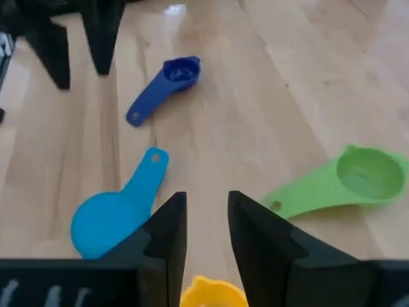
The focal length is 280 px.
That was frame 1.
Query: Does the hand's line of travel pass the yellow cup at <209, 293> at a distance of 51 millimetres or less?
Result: Nope.
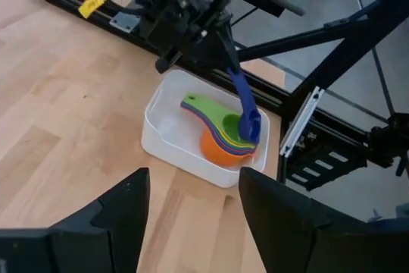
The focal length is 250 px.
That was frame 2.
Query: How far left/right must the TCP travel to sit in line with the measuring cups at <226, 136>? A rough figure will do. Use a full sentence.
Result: Laterally, the measuring cups at <226, 136> lie away from the gripper tips by 73 millimetres to the right.
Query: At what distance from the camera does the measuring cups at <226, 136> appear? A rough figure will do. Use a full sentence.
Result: The measuring cups at <226, 136> lie at roughly 386 millimetres from the camera.
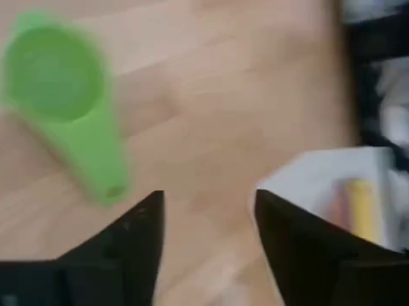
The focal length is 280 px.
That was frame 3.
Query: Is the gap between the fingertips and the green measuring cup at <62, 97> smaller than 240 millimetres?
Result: Yep.
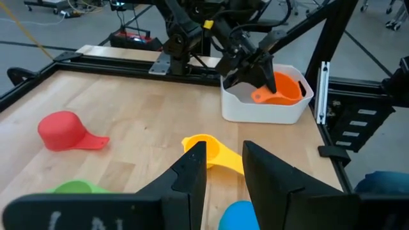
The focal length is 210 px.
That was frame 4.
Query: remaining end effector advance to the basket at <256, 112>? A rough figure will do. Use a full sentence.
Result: Along where the gripper points, the separation between its tips and the basket at <256, 112> is 339 millimetres.
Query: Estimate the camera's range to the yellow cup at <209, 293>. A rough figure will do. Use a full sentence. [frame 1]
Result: The camera sees the yellow cup at <209, 293> at a depth of 215 millimetres.
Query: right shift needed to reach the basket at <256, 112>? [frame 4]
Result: Yep.
